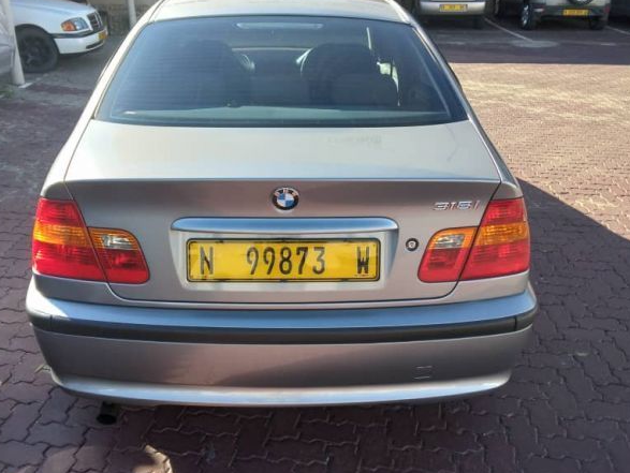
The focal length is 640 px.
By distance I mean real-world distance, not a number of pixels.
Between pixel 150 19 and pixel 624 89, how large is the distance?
776 cm

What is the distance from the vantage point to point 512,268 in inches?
84.0

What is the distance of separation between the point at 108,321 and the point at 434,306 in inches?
40.2

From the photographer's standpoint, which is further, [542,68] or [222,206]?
[542,68]

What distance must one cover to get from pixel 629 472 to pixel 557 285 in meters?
1.42

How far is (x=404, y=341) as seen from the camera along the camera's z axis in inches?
79.5

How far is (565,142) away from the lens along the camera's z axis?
6.39 meters

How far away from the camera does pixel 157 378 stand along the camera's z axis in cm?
206

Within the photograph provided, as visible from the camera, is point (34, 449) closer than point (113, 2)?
Yes

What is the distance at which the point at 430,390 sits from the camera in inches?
84.1

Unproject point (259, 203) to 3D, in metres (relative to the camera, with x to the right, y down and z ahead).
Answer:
(-0.17, -0.10, 1.92)

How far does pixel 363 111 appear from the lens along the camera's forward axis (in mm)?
2461

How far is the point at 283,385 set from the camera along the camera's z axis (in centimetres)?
206

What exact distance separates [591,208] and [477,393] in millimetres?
3039

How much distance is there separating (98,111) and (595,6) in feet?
45.7

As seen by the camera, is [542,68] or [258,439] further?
[542,68]

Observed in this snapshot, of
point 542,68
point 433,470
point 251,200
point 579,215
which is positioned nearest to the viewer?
point 251,200

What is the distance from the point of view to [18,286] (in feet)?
11.6

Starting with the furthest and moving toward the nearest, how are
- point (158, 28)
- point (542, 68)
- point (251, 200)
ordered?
point (542, 68) → point (158, 28) → point (251, 200)

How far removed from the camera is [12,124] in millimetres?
6765

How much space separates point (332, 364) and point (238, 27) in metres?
1.66

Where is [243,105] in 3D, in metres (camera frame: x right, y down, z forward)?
(-0.28, -0.51, 2.46)

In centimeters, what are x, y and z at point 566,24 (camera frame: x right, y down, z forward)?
(609, -517, 1572)
